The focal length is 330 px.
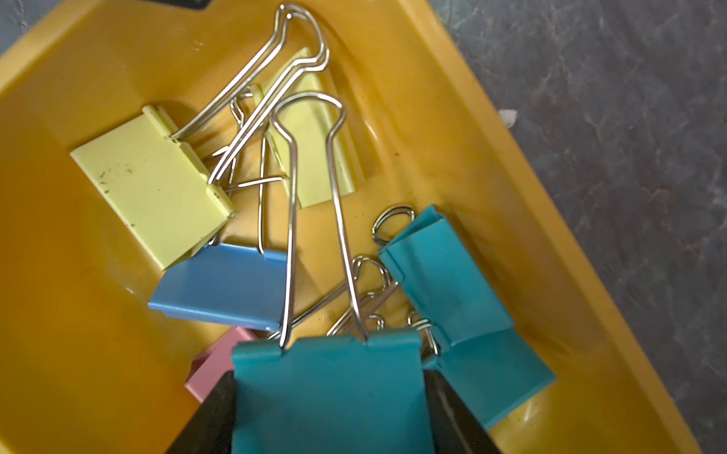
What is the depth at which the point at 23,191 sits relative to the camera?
10.3 centimetres

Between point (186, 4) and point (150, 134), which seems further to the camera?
point (150, 134)

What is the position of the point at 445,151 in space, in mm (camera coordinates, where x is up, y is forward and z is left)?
(24, 113, -27)

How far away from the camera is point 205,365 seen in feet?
0.452

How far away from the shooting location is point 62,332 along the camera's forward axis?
11.8 cm

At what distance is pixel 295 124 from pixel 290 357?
81 mm

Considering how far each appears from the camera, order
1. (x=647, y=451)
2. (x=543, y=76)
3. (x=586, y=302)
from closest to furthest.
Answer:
(x=586, y=302) < (x=647, y=451) < (x=543, y=76)

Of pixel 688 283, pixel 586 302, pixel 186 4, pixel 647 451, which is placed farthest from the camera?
pixel 688 283

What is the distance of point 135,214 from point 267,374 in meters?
0.083

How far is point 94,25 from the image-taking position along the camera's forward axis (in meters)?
0.075

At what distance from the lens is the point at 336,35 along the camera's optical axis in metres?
0.120

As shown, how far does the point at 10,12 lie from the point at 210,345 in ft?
0.523

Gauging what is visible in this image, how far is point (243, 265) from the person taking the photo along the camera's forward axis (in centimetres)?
13.8

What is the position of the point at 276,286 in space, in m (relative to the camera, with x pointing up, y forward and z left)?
(-0.023, 0.134, 0.037)

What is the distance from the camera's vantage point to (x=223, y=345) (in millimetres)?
143

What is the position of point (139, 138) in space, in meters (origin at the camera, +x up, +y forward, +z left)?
(0.032, 0.116, 0.088)

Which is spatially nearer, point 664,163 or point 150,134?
point 150,134

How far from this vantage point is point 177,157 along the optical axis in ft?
0.401

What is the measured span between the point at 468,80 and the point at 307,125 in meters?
0.064

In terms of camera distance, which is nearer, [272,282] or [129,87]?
[129,87]

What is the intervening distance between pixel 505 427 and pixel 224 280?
157 millimetres

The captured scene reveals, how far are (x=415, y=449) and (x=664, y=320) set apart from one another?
0.563ft

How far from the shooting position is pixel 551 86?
0.506 ft
